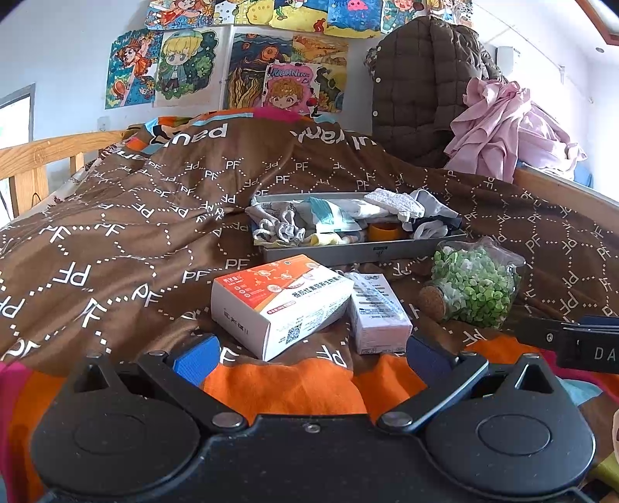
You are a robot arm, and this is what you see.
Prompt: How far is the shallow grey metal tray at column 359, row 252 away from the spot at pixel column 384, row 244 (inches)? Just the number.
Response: 1.5

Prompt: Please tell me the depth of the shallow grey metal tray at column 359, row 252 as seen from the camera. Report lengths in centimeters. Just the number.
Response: 41.8

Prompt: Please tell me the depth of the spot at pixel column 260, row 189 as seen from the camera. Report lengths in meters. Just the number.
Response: 0.632

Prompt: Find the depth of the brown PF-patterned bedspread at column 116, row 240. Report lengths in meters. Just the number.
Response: 0.287

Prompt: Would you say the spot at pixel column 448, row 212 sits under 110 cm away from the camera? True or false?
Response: True.

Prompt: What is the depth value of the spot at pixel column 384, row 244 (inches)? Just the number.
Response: 16.5

